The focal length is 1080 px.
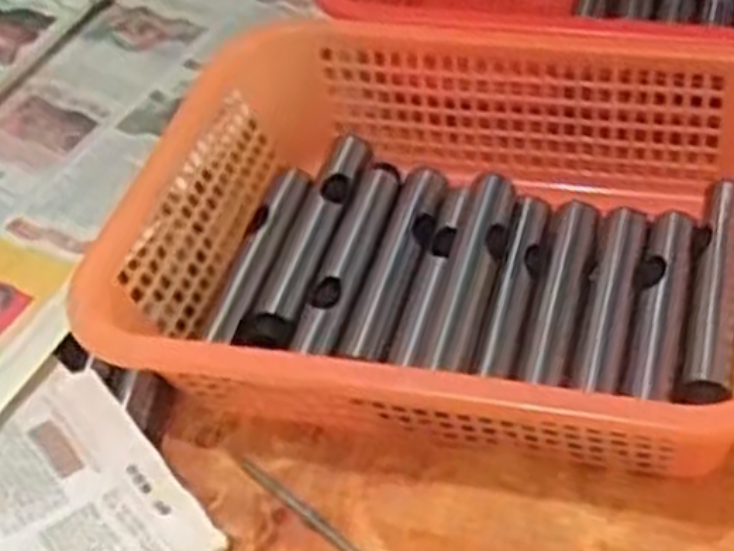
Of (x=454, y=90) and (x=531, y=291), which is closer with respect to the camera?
(x=531, y=291)

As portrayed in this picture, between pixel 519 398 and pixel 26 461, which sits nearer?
pixel 519 398

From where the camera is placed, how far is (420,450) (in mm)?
539

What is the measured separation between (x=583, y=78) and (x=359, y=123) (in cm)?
14.3

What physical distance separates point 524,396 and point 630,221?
173mm

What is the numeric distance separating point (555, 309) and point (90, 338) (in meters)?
0.230

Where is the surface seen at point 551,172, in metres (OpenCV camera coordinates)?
(0.110, -0.062, 0.641)

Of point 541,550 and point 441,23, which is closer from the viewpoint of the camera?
point 541,550

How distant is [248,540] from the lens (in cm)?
52.6

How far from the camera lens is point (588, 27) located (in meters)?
0.588

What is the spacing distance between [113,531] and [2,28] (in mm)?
375

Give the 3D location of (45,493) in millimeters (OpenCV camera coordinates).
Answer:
(-146, 101, 527)

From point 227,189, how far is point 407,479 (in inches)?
8.01

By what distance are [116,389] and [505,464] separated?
0.655 feet

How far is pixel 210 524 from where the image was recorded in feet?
1.732

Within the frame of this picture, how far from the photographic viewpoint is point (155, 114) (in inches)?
27.77

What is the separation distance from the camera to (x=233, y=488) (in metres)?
0.546

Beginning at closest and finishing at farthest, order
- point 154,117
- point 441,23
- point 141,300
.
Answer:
1. point 141,300
2. point 441,23
3. point 154,117

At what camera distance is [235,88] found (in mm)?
644

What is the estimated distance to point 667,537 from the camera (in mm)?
486

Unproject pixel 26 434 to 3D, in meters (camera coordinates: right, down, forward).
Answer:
(-0.159, 0.076, 0.543)

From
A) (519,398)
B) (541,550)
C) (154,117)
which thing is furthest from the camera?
(154,117)

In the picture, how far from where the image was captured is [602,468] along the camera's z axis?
1.668 feet
